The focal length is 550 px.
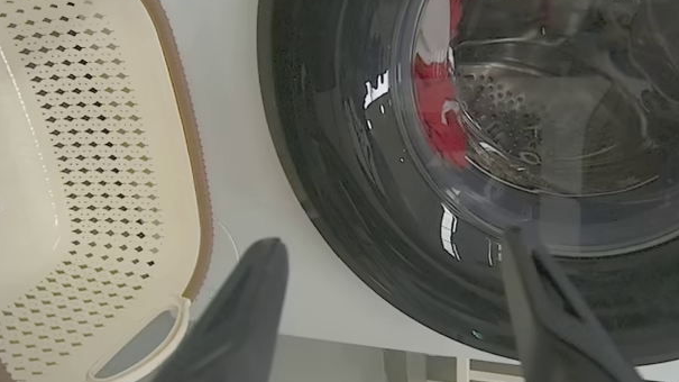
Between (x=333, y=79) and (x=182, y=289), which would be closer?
(x=333, y=79)

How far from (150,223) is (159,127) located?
3.42 inches

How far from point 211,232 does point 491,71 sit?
0.903 ft

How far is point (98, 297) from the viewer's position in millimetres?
472

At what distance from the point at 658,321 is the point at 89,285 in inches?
17.88

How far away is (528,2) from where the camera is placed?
0.416 meters

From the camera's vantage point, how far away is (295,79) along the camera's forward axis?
395 millimetres

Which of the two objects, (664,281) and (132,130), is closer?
(664,281)

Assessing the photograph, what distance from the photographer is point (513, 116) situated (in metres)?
0.457

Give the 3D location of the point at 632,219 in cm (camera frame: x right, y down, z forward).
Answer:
(23.3, 2.4, 41.7)

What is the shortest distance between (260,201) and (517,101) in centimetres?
24.5

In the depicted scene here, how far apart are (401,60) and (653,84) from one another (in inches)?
7.74

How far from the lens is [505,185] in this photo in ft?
1.542

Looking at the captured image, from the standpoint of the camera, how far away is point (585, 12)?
1.310ft

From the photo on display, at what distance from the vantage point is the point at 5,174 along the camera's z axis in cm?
45.7

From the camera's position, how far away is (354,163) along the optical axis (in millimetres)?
416

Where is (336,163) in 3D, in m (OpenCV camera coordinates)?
(-0.002, -0.020, 0.415)

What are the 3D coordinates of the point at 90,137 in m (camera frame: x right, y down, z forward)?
(-0.205, -0.045, 0.481)

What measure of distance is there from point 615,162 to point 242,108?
0.312 metres

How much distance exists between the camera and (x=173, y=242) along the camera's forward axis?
49.4cm
